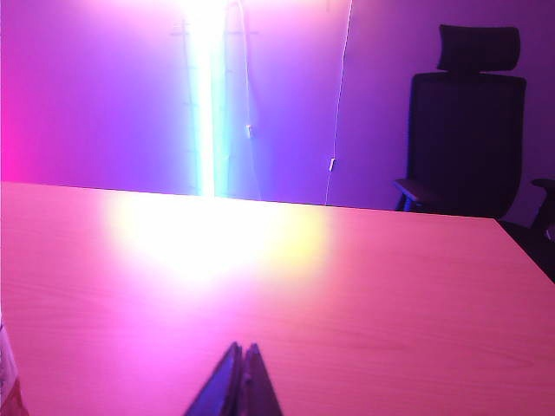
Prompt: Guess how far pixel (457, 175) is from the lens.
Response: 1.45 metres

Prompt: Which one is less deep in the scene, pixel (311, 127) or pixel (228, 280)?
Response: pixel (228, 280)

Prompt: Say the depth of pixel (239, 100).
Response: 1.87 metres

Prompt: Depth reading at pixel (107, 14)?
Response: 1.82 metres

